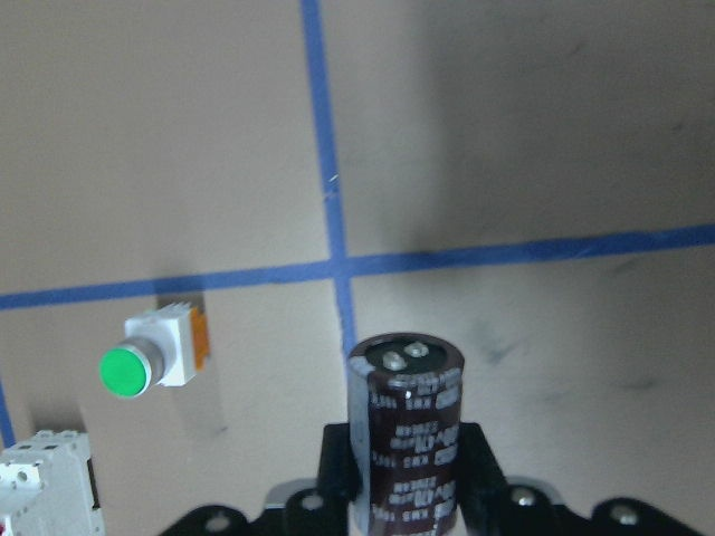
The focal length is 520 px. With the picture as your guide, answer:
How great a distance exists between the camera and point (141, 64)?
0.28 meters

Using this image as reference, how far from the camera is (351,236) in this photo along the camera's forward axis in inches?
10.99

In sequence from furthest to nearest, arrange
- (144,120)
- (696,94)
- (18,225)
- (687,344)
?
(18,225), (144,120), (687,344), (696,94)

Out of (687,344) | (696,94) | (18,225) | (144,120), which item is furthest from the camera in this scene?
(18,225)

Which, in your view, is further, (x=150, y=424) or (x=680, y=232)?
(x=150, y=424)

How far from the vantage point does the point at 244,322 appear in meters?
0.30

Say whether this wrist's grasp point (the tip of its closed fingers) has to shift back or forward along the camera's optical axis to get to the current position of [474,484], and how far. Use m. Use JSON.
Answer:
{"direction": "back", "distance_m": 0.035}

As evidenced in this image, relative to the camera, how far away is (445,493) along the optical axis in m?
0.14

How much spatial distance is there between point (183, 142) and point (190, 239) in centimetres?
5.4

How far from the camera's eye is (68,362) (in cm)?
32.2

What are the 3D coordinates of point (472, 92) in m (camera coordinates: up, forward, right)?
(0.087, 0.258, 0.055)

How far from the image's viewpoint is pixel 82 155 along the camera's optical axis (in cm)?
29.6

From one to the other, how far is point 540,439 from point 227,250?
0.20 m

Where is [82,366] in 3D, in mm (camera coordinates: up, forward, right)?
(-62, 321, -174)

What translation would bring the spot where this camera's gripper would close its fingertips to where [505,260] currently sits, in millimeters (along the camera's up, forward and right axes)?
(62, 109, 63)

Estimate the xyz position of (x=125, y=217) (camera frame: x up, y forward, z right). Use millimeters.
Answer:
(29, 298, -137)

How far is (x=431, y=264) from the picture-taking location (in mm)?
275

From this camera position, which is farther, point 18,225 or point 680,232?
point 18,225

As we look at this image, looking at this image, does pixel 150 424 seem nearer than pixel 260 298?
No

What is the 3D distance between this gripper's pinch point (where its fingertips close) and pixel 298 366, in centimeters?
14.5

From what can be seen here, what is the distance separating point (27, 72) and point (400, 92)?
21.3cm

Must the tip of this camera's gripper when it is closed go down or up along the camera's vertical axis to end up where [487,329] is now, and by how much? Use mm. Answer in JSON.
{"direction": "up", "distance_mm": 25}

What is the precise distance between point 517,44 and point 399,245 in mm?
114

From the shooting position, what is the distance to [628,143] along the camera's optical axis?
250 millimetres

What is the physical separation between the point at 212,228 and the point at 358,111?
104 mm

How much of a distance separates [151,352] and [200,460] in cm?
10.5

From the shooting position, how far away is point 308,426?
303mm
